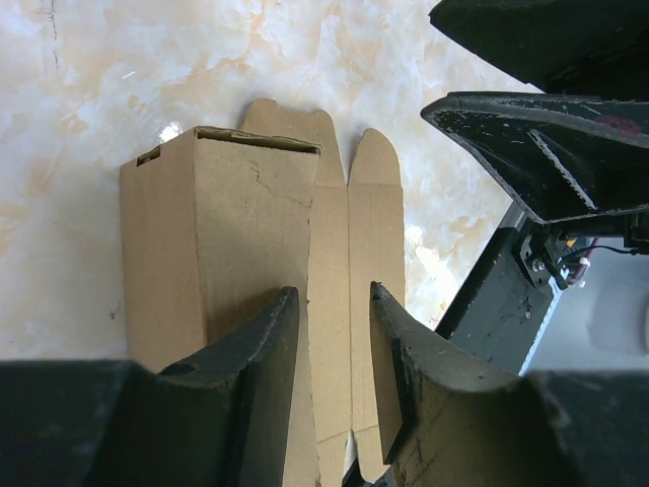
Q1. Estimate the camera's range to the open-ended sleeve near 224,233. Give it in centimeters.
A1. 12.5

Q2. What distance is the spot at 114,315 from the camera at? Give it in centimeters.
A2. 19.0

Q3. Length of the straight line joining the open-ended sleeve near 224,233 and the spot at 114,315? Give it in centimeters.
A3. 10.3

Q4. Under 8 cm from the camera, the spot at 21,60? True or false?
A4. false

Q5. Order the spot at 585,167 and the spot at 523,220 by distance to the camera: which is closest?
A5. spot at 585,167

